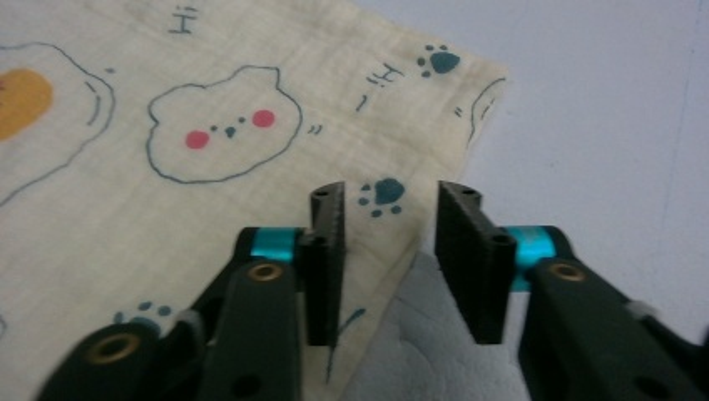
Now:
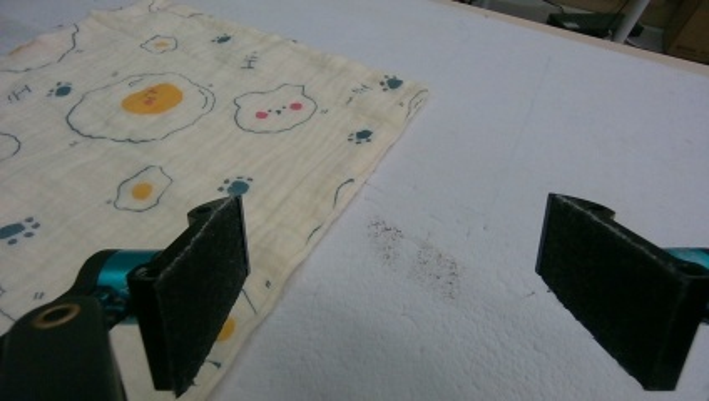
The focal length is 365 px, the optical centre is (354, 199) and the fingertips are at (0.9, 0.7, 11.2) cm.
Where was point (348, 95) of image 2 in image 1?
[361, 91]
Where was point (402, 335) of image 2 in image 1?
out of view
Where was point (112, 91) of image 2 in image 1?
out of view
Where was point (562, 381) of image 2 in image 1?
out of view
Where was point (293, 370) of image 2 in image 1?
out of view
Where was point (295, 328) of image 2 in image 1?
out of view
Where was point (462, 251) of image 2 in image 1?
out of view
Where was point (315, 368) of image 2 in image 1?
out of view
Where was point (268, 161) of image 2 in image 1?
[205, 257]
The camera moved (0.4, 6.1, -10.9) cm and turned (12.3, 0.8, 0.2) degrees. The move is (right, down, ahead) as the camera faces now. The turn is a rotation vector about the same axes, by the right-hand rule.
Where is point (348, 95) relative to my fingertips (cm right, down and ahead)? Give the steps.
In image 1: (361, 91)
Lens distortion: small
Corrected for the turn = (361, 91) rotated by (-12.3, -0.8, -0.2) degrees = (355, 172)
Parallax in y = 172 - 95 = 77 px
Pixels from centre = 172 - 199 = -27 px
Depth = (focal length * move down - pixels from centre * move ahead) / parallax = (365 * 6.1 - (-27) * (-10.9)) / 77 = (2226.5 - 294.3) / 77 = 1932.2 / 77 = 25.1 cm
Right of the camera = (x - centre x) * depth / focal length = (348 - 354) * 25.1 / 365 = -0.4 cm
Down from the camera = (y - centre y) * depth / focal length = (95 - 199) * 25.1 / 365 = -7.2 cm
From the fingertips = (right, down, depth) - fingertips = (-0.4, -7.2, 25.1) - (0.9, 0.7, 11.2) = (-1.3, -7.9, 13.9) cm
Between the fingers? no
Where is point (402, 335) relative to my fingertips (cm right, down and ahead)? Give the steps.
In image 1: out of view, so can't triangulate
Depth by eye ~ 14.5 cm
Right of the camera = (x - centre x) * depth / focal length = (402 - 354) * 14.5 / 365 = 1.9 cm
Down from the camera = (y - centre y) * depth / focal length = (335 - 199) * 14.5 / 365 = 5.4 cm
From the fingertips = (right, down, depth) - fingertips = (1.9, 5.4, 14.5) - (0.9, 0.7, 11.2) = (1.0, 4.7, 3.3) cm
Between the fingers? no
